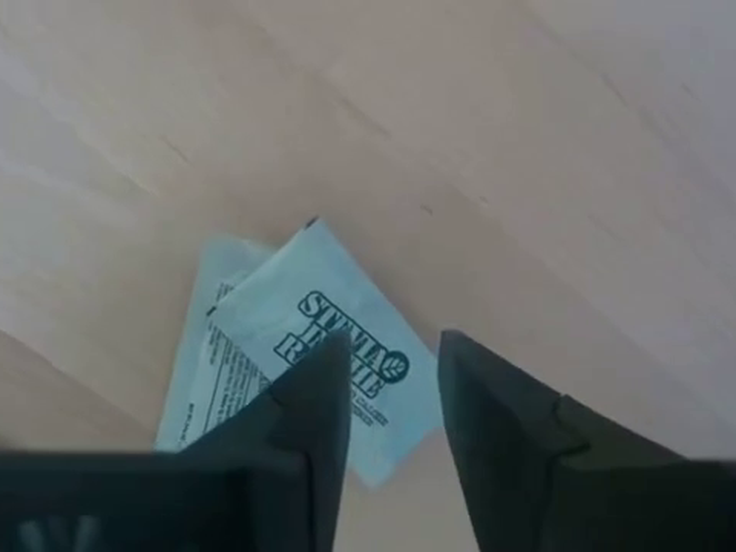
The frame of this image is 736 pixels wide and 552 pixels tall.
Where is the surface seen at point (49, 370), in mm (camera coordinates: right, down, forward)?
(-78, 23, 117)

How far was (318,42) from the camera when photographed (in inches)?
4.78

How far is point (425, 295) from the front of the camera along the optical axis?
0.133 meters

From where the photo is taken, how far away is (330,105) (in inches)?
4.86

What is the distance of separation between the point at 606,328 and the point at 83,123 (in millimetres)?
148

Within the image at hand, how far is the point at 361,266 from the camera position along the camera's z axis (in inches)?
5.06

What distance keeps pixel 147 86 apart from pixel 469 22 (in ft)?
0.270

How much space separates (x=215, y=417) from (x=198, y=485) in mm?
100

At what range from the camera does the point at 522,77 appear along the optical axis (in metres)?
0.132

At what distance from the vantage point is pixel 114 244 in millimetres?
117

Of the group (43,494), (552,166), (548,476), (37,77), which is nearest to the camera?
(43,494)

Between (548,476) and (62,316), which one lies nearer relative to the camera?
(548,476)

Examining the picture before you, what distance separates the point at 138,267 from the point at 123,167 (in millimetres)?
24

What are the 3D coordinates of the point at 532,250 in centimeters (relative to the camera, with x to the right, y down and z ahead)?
(4.5, -0.7, 13.7)

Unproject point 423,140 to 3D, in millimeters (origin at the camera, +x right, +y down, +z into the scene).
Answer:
(14, -35, 129)

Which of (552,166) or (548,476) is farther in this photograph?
(552,166)

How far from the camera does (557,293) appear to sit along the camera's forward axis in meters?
0.140

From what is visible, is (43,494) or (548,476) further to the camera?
(548,476)

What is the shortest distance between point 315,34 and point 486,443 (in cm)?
10.1

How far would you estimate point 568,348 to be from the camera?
5.59 inches

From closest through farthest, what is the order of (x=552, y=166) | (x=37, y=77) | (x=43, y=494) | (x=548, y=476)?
(x=43, y=494)
(x=548, y=476)
(x=37, y=77)
(x=552, y=166)

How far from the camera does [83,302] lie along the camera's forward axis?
0.385 ft

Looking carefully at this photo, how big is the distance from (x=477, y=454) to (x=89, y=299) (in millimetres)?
96
